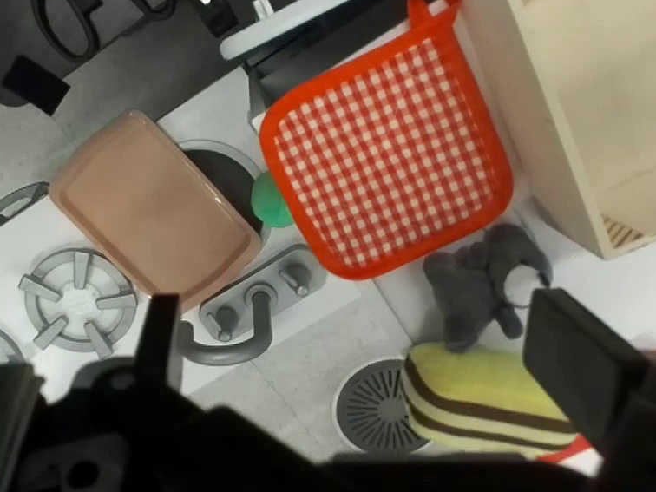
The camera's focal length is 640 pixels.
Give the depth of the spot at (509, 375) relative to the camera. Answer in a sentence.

The camera depth at the spot at (509, 375) is 32.8 cm.

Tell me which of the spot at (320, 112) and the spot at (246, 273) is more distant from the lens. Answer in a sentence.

Measured from the camera, the farther of the spot at (320, 112) and the spot at (246, 273) is the spot at (246, 273).

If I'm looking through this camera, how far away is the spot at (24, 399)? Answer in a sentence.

The camera is separated from the spot at (24, 399) by 10.1 cm.

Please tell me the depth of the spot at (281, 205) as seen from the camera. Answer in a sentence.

The spot at (281, 205) sits 65.1 cm from the camera.

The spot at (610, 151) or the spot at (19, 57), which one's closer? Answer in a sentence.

Comparing the spot at (19, 57) and the spot at (610, 151), the smaller distance from the camera belongs to the spot at (610, 151).

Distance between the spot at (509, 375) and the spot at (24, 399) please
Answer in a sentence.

The real-world distance between the spot at (509, 375) and the spot at (24, 399) is approximately 26.9 cm.

